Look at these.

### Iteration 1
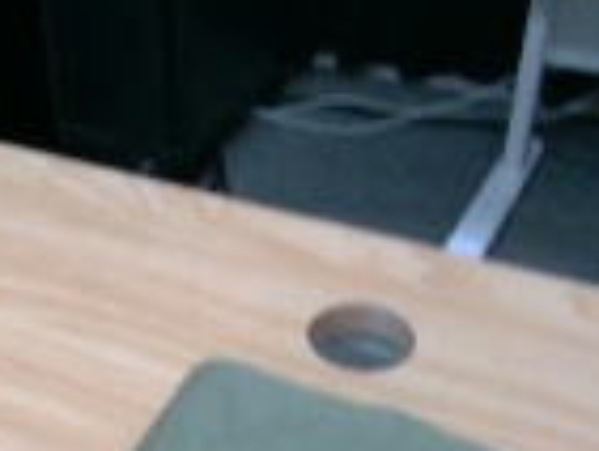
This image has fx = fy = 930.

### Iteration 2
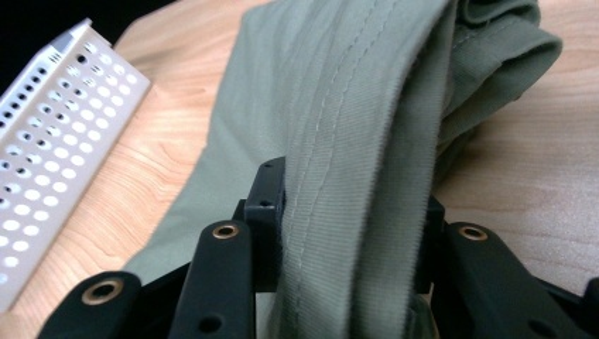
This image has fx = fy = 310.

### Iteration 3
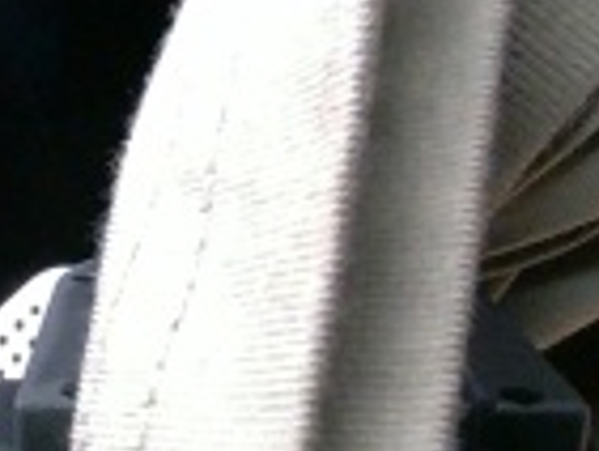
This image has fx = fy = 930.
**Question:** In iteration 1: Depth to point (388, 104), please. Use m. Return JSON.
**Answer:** {"estimate_m": 2.18}

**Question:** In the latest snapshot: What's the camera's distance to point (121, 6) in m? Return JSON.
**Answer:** {"estimate_m": 1.42}

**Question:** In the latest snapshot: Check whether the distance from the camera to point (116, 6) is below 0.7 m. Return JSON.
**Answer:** {"estimate": false}

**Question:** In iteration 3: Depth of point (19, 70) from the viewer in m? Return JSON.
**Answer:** {"estimate_m": 1.32}

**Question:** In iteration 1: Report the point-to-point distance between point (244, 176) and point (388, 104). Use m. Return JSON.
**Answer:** {"estimate_m": 0.45}

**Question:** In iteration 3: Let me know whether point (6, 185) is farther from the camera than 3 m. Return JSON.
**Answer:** {"estimate": false}

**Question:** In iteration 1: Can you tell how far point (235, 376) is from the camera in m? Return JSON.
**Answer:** {"estimate_m": 0.35}

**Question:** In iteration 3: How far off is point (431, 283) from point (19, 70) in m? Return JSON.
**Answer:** {"estimate_m": 1.33}

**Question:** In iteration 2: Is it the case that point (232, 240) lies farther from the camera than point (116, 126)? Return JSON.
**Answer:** {"estimate": false}

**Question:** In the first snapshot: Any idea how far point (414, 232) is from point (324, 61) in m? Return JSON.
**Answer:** {"estimate_m": 0.73}

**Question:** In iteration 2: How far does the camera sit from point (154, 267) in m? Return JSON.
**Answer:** {"estimate_m": 0.19}

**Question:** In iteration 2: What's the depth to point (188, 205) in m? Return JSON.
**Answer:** {"estimate_m": 0.20}

